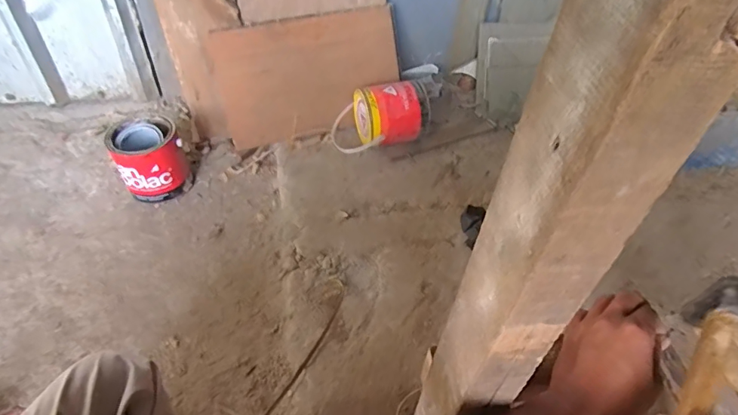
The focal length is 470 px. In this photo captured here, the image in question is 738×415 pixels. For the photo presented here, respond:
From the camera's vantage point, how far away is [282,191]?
1126 mm

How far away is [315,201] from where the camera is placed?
109.3 centimetres

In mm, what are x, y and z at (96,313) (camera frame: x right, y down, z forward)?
(-540, 210, 928)

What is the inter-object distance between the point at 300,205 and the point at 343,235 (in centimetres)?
13.1

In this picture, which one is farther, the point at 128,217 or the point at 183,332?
the point at 128,217

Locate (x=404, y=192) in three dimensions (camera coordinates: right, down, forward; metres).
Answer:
(0.086, -0.037, 1.126)

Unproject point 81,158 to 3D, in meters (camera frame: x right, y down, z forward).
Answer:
(-0.742, -0.127, 1.208)

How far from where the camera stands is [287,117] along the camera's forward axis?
124.1 centimetres

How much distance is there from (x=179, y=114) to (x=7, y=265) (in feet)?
2.07

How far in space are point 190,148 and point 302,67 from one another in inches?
14.20

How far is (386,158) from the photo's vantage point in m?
1.20

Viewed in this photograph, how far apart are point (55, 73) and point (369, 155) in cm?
94.4

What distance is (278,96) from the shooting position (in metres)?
1.23

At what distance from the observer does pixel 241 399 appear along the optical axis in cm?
81.9

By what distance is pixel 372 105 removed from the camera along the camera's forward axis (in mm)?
1169

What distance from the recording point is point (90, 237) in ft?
3.45

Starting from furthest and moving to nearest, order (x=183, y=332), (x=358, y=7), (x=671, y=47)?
(x=358, y=7) > (x=183, y=332) > (x=671, y=47)

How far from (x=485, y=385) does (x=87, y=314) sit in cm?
88.5

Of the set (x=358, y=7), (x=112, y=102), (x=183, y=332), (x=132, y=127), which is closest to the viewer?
(x=183, y=332)

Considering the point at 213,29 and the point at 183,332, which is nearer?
the point at 183,332

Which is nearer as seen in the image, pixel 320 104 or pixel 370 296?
pixel 370 296

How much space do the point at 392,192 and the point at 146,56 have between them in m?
0.83

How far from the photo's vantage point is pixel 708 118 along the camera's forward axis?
0.16 m
